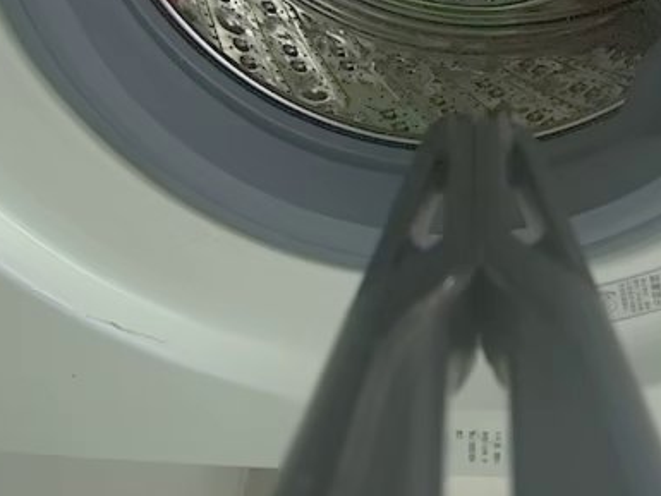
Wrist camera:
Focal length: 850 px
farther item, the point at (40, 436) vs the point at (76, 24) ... The point at (40, 436)
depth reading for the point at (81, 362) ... 18.3 inches
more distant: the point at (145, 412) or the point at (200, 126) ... The point at (145, 412)
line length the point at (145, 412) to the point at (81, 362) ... 1.7 inches
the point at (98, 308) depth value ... 17.3 inches
